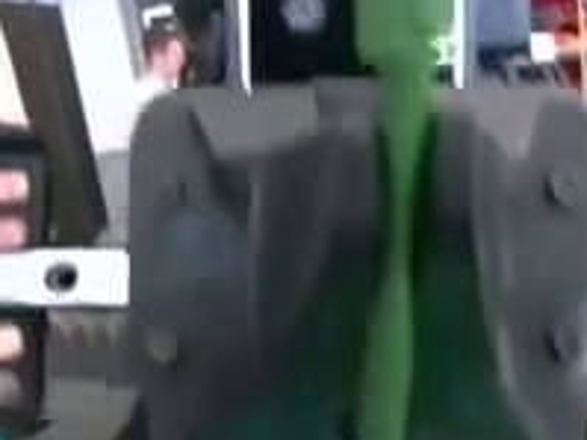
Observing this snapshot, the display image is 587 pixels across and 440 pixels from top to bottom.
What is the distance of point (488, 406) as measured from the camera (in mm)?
110

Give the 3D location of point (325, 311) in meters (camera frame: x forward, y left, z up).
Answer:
(0.117, -0.004, -0.011)

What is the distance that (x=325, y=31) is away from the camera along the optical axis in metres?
0.236

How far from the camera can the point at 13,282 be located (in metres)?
0.160

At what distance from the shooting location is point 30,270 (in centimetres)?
16.0

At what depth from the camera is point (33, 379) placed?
16.5 centimetres

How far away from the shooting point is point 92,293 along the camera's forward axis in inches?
6.26

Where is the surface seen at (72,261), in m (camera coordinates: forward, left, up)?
(0.161, 0.038, -0.007)

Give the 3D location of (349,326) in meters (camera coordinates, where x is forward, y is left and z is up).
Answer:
(0.117, -0.007, -0.013)

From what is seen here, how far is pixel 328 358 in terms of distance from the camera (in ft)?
0.390

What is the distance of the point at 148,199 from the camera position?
12.6 centimetres

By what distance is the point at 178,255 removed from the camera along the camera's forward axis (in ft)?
0.406
